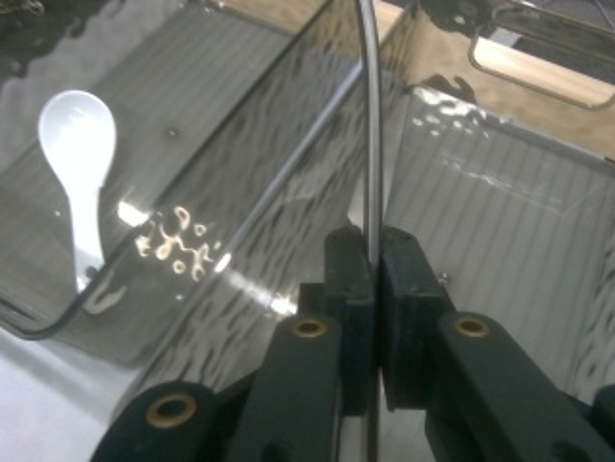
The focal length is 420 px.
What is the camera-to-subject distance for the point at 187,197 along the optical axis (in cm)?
17.6

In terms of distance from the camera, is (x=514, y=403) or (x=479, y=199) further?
(x=479, y=199)

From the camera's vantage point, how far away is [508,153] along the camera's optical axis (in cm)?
25.7

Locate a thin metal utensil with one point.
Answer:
(368,124)

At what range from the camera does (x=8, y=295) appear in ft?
0.745

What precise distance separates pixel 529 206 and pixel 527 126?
61 mm

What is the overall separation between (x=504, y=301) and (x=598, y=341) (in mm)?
45

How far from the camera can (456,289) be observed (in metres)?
0.217

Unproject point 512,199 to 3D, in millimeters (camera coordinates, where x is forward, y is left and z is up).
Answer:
(241, -121, 19)

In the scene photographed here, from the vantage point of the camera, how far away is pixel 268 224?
16.6cm

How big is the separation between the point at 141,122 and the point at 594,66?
27.3cm

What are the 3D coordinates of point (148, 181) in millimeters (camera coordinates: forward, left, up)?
(256, 95, 29)

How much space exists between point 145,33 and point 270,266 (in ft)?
0.733

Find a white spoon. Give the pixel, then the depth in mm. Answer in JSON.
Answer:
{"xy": [79, 160], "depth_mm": 246}

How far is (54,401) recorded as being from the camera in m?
0.203

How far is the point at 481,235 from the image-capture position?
231 millimetres

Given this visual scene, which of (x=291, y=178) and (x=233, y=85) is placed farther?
(x=233, y=85)

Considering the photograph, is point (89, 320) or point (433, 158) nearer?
point (89, 320)

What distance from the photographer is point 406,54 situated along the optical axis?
0.246 m
